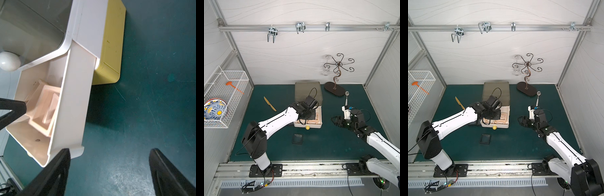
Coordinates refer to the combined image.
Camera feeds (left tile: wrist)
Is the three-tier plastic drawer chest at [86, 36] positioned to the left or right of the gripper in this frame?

Left

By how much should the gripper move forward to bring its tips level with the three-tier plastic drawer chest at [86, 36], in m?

0.138 metres

